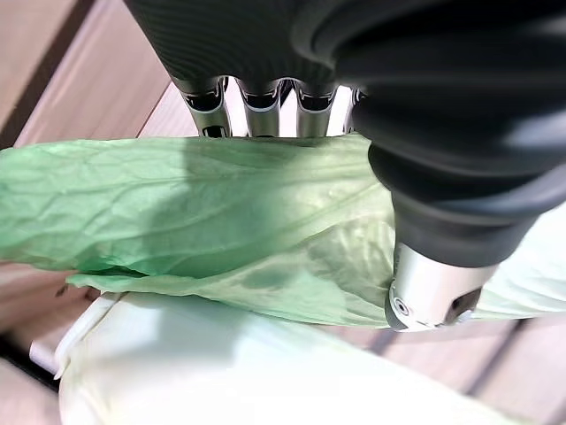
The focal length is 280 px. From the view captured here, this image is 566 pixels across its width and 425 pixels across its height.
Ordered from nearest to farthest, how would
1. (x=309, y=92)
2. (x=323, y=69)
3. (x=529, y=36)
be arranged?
(x=529, y=36)
(x=323, y=69)
(x=309, y=92)

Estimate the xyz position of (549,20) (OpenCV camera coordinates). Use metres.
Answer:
(0.038, -0.030, 0.039)

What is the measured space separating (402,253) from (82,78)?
0.222 metres

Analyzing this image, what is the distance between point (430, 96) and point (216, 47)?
0.164 ft

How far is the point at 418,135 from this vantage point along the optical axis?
49 millimetres

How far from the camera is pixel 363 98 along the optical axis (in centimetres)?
5.9

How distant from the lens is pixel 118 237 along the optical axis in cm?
13.0

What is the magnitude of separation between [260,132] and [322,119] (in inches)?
1.20

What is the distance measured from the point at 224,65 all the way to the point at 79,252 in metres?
0.112

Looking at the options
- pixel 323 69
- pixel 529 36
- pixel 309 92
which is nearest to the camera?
pixel 529 36

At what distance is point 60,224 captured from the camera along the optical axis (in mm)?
125

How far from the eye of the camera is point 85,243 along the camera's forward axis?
0.128 metres

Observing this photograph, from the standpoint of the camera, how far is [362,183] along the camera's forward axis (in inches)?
4.57

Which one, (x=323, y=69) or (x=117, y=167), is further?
(x=117, y=167)

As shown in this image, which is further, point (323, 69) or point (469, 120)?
point (323, 69)

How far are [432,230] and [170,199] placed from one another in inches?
4.20

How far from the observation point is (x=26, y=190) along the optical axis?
0.116 m

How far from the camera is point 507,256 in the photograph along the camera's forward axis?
0.223ft

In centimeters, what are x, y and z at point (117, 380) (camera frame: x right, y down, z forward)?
(-7.8, 6.8, 12.6)

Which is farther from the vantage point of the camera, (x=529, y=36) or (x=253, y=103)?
(x=253, y=103)

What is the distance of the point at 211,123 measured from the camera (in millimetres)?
125

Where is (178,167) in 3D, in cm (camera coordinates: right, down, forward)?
(-5.0, -2.7, 12.4)
